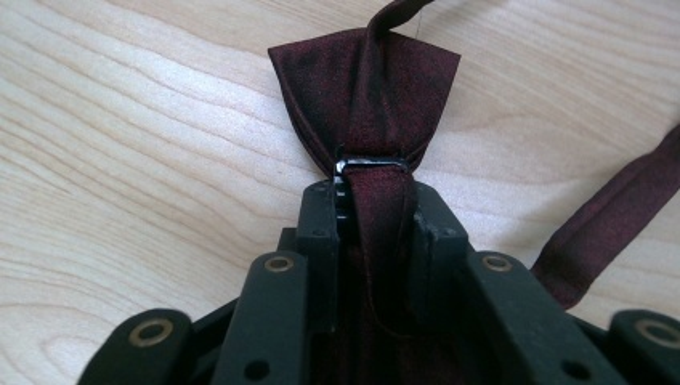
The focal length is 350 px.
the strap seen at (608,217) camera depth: 9.5 centimeters.
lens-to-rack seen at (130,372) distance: Not in this picture.
